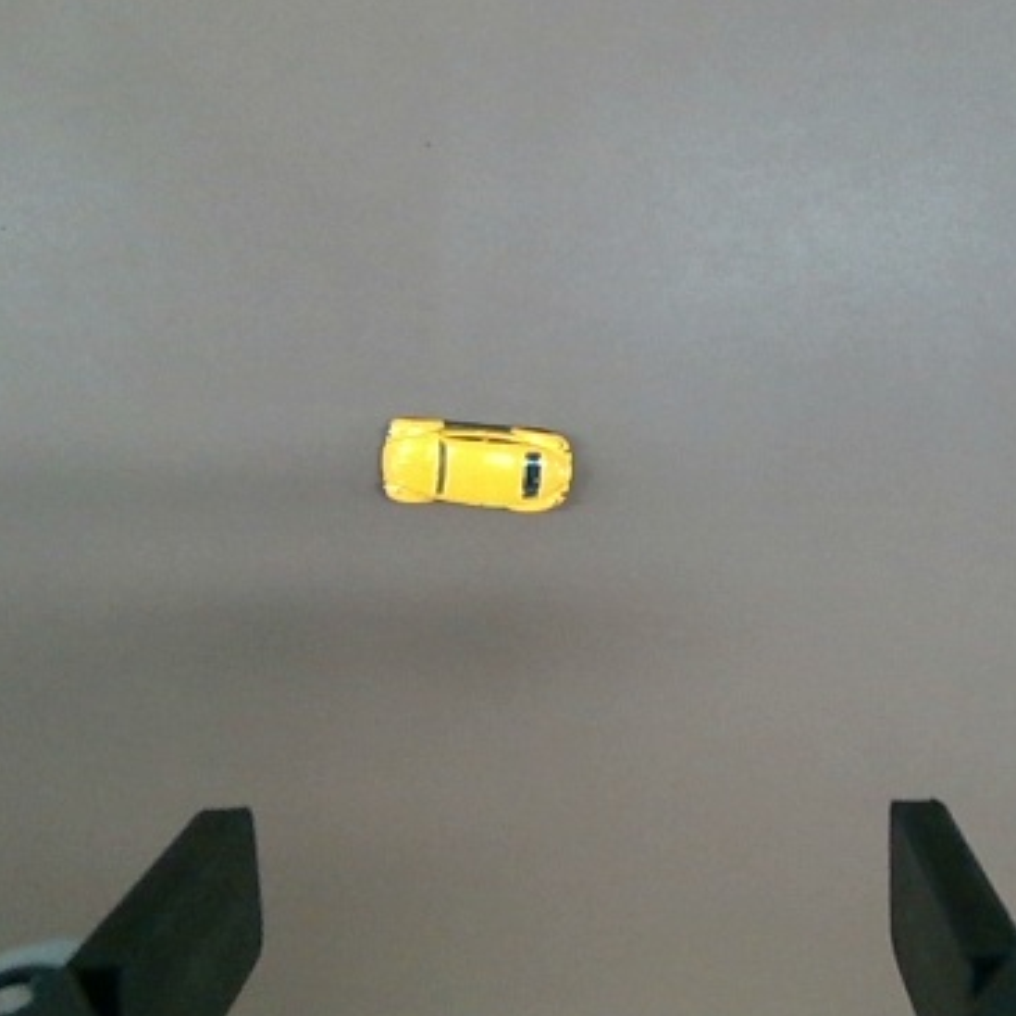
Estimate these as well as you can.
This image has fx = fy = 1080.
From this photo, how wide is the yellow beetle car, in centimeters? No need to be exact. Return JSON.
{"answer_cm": 4}
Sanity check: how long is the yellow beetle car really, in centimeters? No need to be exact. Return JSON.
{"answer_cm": 10}
